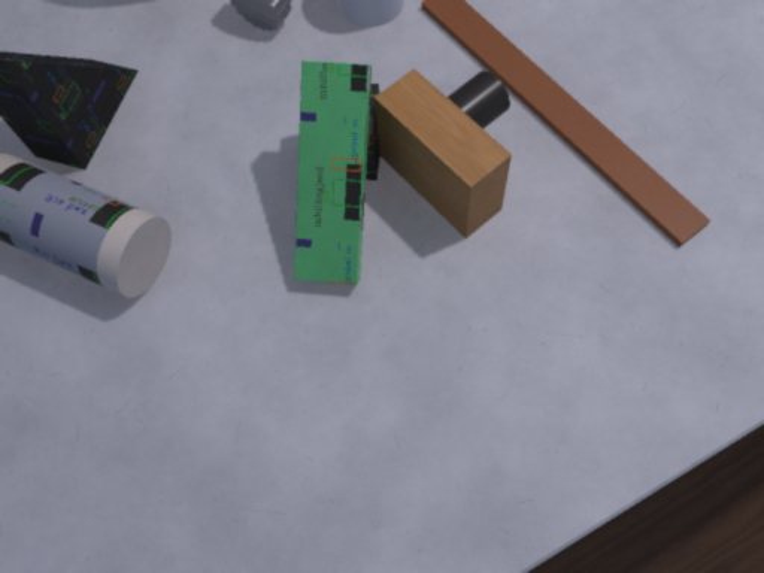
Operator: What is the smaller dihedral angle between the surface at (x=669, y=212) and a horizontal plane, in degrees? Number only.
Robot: 0
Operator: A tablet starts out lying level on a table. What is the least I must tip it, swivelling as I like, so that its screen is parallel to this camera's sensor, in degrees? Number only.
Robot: 23
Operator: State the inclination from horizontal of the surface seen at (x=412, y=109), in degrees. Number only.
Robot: 0
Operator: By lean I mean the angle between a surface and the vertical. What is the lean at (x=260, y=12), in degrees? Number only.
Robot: 0
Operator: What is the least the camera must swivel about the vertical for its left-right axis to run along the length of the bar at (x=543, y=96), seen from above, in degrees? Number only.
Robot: 52
